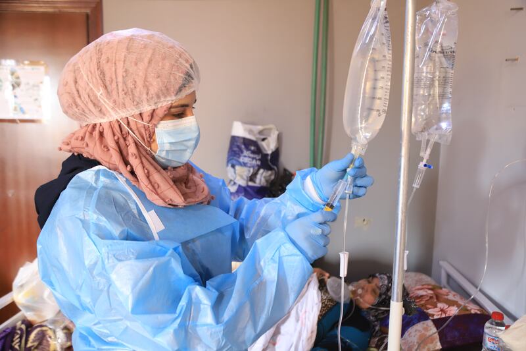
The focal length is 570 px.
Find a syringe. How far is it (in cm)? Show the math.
Location: (341, 186)
Opposite edges: (328, 210), (359, 153)
Size in the image = √((359 - 328)² + (210 - 153)²) = 65 px
Actual size ≈ 13.2 cm
Depth = focal length × actual size / size in the image = 570 × 13.2 / 65 = 115.8 cm
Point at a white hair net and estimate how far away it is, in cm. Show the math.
Location: (125, 76)
Opposite edges: (58, 93), (193, 60)
Size in the image = √((193 - 58)² + (93 - 60)²) = 139 px
Actual size ≈ 29.0 cm
Depth = focal length × actual size / size in the image = 570 × 29.0 / 139 = 118.9 cm
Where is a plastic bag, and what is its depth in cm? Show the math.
Location: (252, 160)
Opposite edges: (247, 198), (256, 125)
Size in the image = √((256 - 247)² + (198 - 125)²) = 74 px
Actual size ≈ 28.9 cm
Depth = focal length × actual size / size in the image = 570 × 28.9 / 74 = 222.6 cm
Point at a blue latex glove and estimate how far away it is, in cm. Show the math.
Location: (338, 173)
Opposite edges: (312, 181), (371, 176)
Size in the image = √((371 - 312)² + (181 - 176)²) = 59 px
Actual size ≈ 12.4 cm
Depth = focal length × actual size / size in the image = 570 × 12.4 / 59 = 119.8 cm
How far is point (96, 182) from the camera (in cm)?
112.1
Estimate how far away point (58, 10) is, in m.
2.26
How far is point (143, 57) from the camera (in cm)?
118.4
